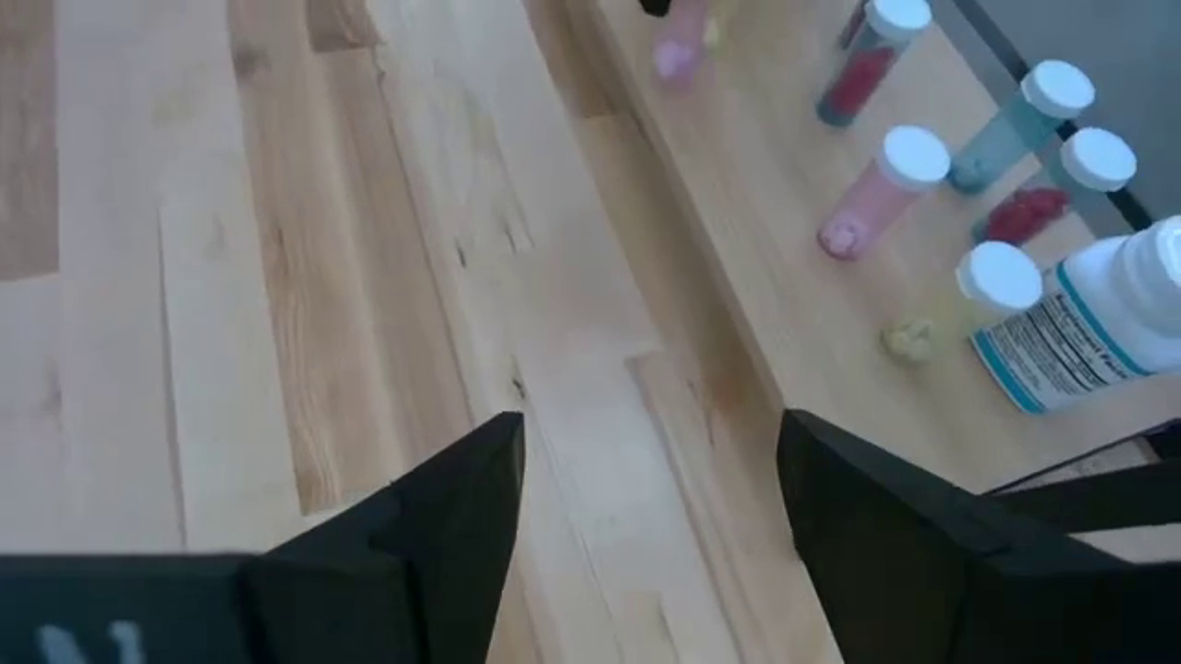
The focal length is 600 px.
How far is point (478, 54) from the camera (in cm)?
36.3
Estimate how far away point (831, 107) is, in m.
0.305
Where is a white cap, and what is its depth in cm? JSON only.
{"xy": [1056, 85], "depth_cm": 24.9}
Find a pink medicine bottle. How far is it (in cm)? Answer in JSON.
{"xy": [908, 166], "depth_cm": 22.1}
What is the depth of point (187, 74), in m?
0.332
